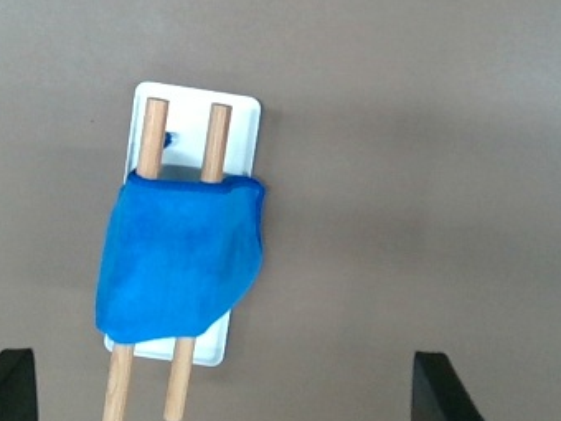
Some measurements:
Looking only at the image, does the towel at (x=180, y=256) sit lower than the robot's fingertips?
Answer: No.
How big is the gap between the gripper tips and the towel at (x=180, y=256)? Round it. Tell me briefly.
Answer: Estimated at 28 centimeters.
